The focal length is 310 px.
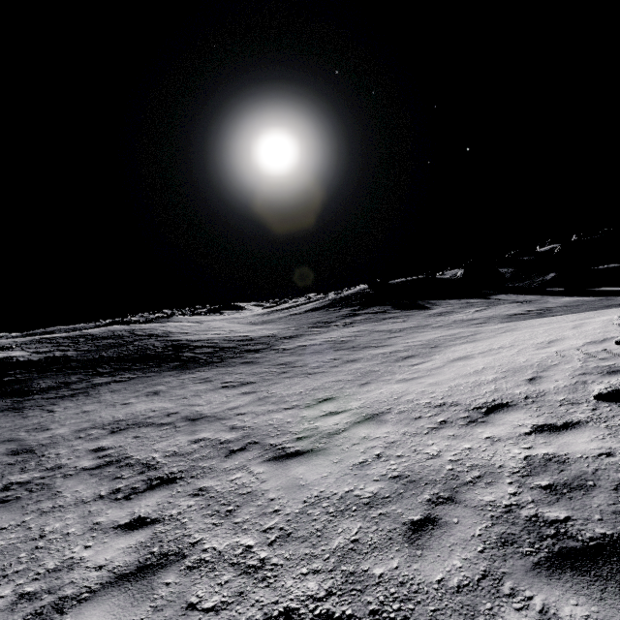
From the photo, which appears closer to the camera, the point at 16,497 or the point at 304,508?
the point at 304,508

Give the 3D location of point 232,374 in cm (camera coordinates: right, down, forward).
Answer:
(-322, 269, 1295)

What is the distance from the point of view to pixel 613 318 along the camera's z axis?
819 centimetres

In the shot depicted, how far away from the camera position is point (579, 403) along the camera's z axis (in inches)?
175

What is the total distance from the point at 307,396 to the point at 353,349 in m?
5.94

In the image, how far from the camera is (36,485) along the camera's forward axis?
6.27 metres

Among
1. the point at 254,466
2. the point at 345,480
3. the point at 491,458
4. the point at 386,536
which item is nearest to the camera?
the point at 386,536

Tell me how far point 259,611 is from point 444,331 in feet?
45.1

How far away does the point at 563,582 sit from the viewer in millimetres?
2244

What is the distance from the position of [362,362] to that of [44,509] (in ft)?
29.5

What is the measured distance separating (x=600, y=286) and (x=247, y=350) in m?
65.5

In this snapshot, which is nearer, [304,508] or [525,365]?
[304,508]

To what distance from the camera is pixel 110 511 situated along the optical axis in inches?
194

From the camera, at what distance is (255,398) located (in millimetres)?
9523

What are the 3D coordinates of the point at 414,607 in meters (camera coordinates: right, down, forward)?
(0.80, 2.29, 2.38)

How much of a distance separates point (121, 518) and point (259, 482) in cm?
214

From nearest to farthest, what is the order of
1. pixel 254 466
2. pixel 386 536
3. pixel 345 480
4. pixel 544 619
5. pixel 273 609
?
pixel 544 619
pixel 273 609
pixel 386 536
pixel 345 480
pixel 254 466

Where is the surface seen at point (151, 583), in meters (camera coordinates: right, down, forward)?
(-1.68, 2.90, 3.28)

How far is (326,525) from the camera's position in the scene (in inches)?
137

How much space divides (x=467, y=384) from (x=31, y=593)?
733 centimetres

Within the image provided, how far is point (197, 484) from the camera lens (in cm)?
527

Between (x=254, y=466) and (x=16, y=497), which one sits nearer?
(x=254, y=466)

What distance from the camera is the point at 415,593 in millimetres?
2484
